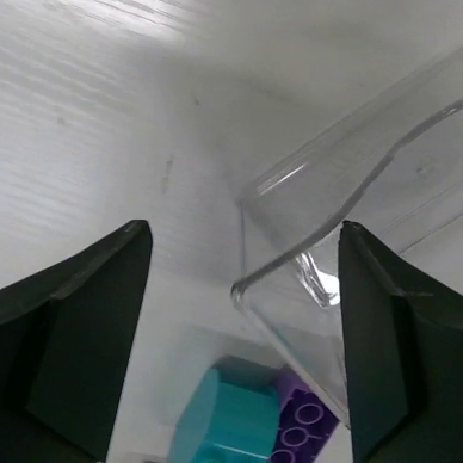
Q1. how much left or right till im lined up with the teal brick at pixel (228,415)
Answer in millimetres.
A1. 4 millimeters left

Q2. In 3D, how far are the fingertips from the purple brick at pixel (302,427)? Answer in millimetres.
A2. 128 millimeters

